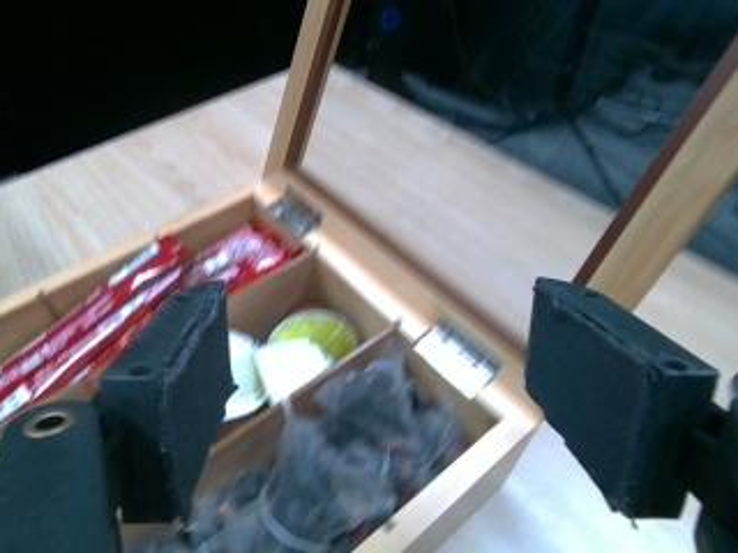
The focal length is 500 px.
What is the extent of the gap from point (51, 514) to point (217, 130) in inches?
19.97

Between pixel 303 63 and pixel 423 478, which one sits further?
pixel 303 63

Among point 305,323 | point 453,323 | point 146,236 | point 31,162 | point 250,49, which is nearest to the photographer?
point 453,323

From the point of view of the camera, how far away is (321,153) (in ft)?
1.03

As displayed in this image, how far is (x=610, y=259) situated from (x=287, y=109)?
20.4cm

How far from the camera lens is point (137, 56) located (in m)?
1.29

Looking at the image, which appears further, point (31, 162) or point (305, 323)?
point (31, 162)

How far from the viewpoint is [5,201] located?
16.76 inches

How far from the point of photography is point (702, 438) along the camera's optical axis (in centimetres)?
6.8

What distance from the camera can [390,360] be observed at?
0.800ft

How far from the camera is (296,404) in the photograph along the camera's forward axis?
0.757 feet

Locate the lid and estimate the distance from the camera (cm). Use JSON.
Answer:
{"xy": [310, 86], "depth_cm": 29.3}

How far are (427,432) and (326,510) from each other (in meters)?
0.06

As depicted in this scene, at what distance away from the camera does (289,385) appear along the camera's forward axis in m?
0.24

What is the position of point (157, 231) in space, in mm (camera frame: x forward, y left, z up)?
(298, 129, 27)

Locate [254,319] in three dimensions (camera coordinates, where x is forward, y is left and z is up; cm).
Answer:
(28.2, 6.5, -2.4)

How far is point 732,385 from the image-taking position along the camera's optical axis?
1.065 ft

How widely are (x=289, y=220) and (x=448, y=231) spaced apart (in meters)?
0.10
